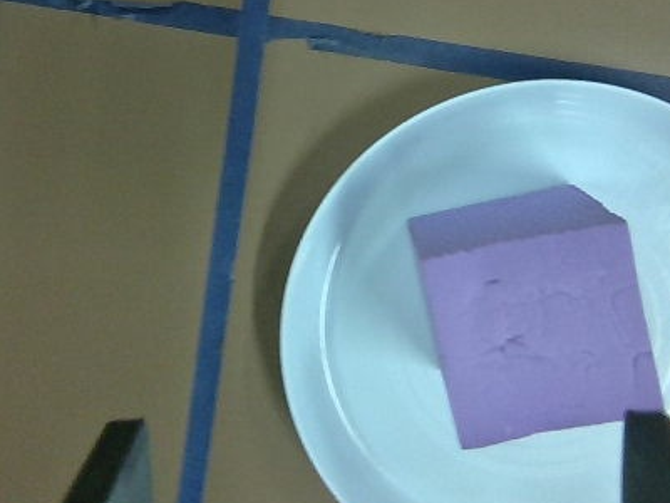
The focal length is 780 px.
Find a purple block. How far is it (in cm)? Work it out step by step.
Pixel: (535, 312)
Edges: (511, 196), (562, 428)
Size in the image = √((562 − 511)² + (428 − 196)²) = 238 px
True size ≈ 7.8 cm
Distance from the camera = focal length × true size ÷ size in the image = 780 × 7.8 ÷ 238 = 25.6 cm
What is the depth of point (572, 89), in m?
0.271
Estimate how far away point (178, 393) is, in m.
0.302
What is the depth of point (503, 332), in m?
0.235
